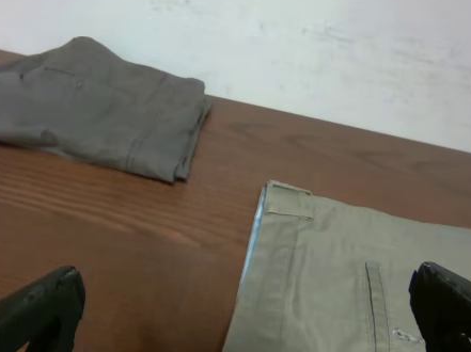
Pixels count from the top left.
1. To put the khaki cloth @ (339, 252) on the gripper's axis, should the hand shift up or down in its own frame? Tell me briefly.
Move the gripper down.
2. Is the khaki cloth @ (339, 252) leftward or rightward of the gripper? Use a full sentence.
Compared with the jaws, the khaki cloth @ (339, 252) is off to the right.
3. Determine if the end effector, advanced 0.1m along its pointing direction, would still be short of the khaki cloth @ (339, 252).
Yes.
